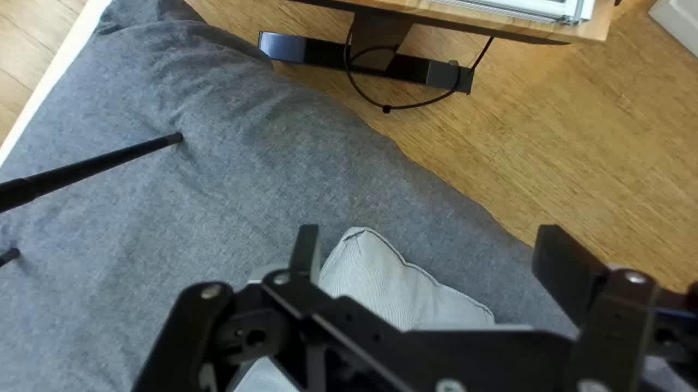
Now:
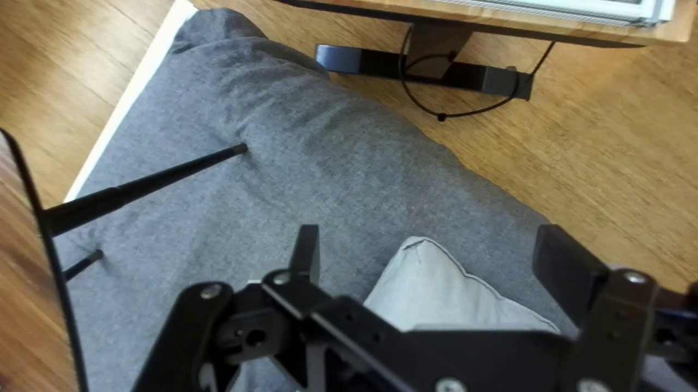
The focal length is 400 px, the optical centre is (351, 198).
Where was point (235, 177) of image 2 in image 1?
[170, 168]
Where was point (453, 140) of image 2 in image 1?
[397, 132]
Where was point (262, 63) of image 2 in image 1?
[199, 48]
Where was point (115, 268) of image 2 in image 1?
[34, 268]
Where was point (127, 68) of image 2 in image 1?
[49, 50]
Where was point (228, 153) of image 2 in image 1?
[161, 142]
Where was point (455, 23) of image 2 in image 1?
[397, 14]
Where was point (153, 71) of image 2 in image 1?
[75, 52]
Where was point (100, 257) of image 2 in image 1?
[16, 256]
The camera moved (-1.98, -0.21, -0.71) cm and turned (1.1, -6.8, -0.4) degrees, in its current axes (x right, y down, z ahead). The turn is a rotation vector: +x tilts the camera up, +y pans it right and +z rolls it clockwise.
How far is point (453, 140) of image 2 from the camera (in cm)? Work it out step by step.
Same point in image 1: (397, 132)
Lens distortion: small
Corrected for the turn = (397, 132) rotated by (-1.1, 6.8, 0.4) degrees = (446, 139)
Parallax in x = 446 − 453 = -7 px, too small to triangulate
Estimated depth ≈ 123.6 cm
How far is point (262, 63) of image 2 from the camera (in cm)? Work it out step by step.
Same point in image 1: (199, 48)
Lens distortion: small
Corrected for the turn = (199, 48) rotated by (-1.1, 6.8, 0.4) degrees = (253, 61)
Parallax in x = 253 − 262 = -9 px, too small to triangulate
Estimated depth ≈ 90.0 cm
